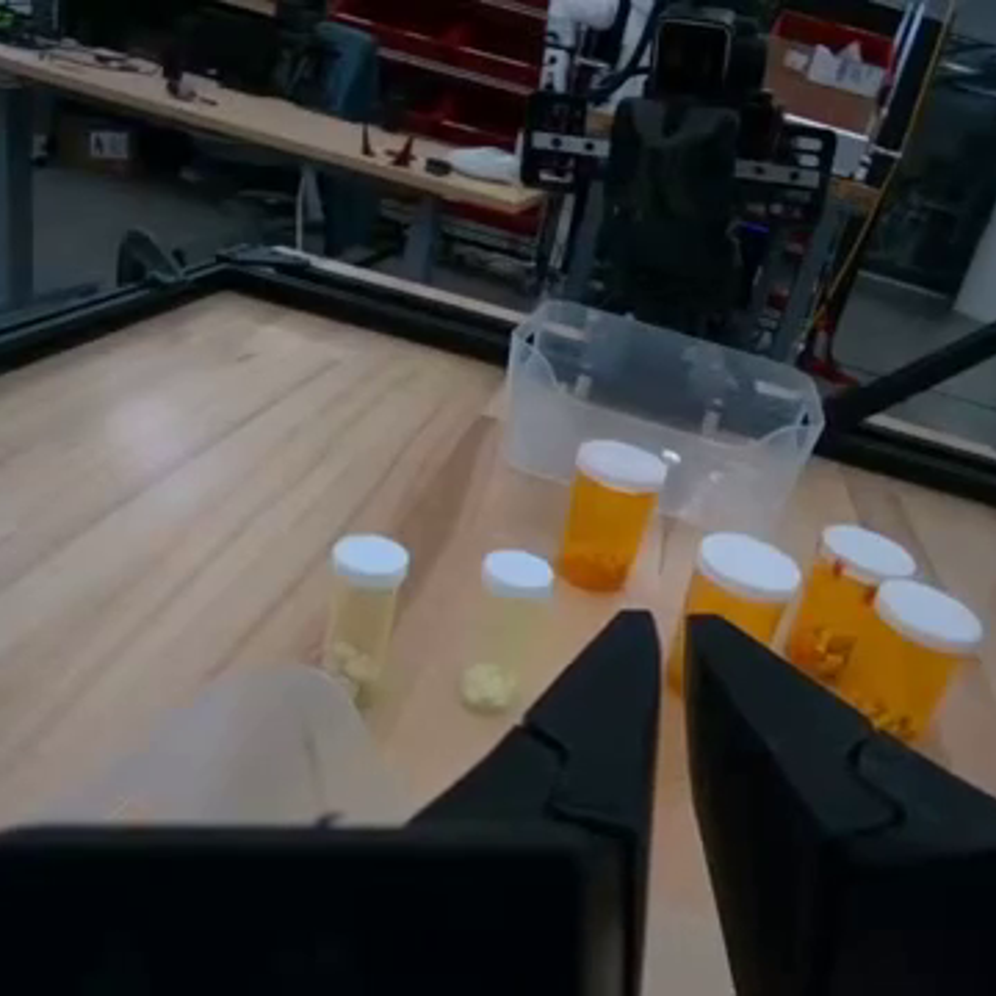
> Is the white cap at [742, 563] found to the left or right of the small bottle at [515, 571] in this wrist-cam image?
Right
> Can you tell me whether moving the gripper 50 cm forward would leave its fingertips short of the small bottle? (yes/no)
No
